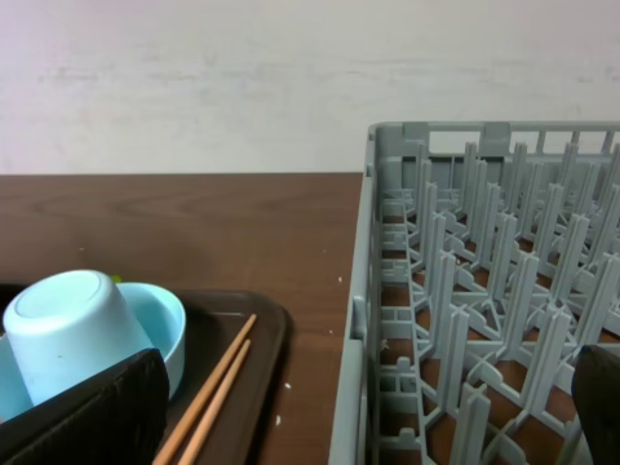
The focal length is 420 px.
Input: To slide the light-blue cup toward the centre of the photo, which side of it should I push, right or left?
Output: left
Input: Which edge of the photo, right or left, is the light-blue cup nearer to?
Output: left
